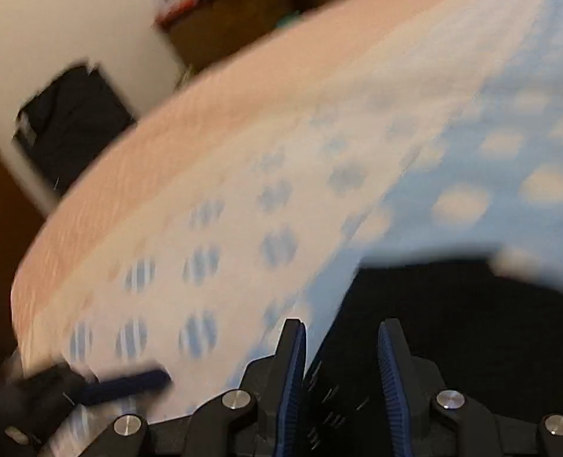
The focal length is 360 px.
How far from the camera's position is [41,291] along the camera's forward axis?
32.0 centimetres

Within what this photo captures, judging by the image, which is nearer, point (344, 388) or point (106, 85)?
point (344, 388)

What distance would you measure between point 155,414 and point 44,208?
203.1cm

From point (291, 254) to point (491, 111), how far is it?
19.4 centimetres

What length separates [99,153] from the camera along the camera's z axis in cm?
166.5

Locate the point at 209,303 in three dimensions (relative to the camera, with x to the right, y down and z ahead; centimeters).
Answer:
(-4.6, 4.6, 22.0)

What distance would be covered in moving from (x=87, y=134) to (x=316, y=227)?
1802 millimetres

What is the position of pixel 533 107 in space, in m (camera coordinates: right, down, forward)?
(0.195, -0.098, 0.224)

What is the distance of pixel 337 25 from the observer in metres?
0.64

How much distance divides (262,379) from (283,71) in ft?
1.63

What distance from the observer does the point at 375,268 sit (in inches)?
7.20

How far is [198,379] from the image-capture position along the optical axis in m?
0.18

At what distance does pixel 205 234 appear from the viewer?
273 millimetres

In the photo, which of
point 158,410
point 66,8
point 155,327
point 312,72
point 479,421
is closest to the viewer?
point 479,421

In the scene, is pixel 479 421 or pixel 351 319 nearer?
pixel 479 421

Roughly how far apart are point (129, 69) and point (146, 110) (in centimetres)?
27.5

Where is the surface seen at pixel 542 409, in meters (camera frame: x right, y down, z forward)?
(0.089, 0.065, 0.092)

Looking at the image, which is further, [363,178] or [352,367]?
[363,178]

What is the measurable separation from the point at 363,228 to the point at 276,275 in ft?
0.19

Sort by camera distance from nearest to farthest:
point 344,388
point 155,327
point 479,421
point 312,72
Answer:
1. point 479,421
2. point 344,388
3. point 155,327
4. point 312,72

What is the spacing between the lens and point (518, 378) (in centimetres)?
10.4

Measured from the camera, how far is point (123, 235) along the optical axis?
1.047 feet

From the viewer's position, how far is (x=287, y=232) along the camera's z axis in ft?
0.78
